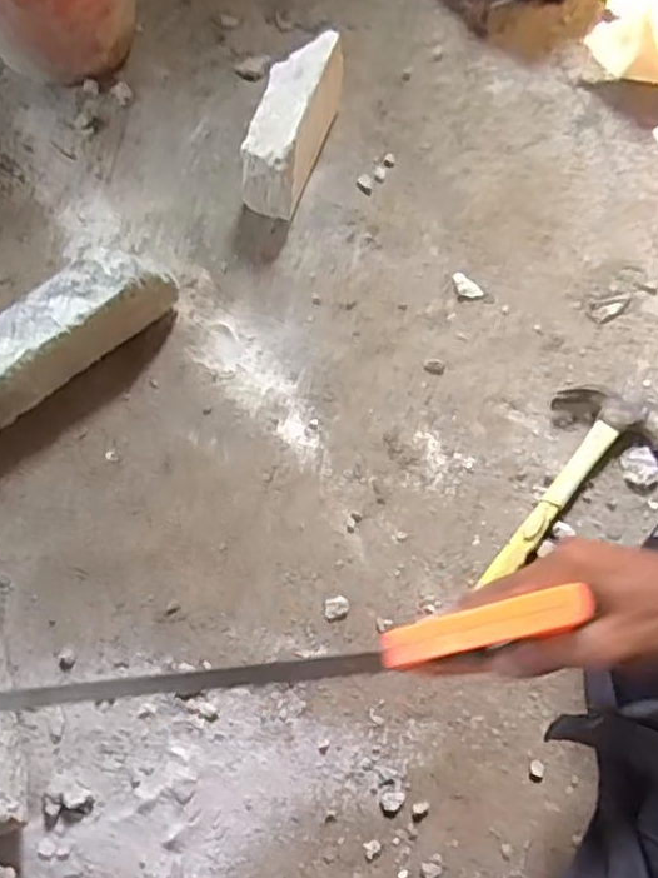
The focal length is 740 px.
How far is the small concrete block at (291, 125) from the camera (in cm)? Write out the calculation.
Opposite edges: (328, 30), (257, 215)
Physical size ≈ 21.1 cm
Apparent size = √((328 - 257)² + (215 - 30)²) = 198 px
Depth = focal length × physical size / apparent size = 740 × 21.1 / 198 = 78.9 cm
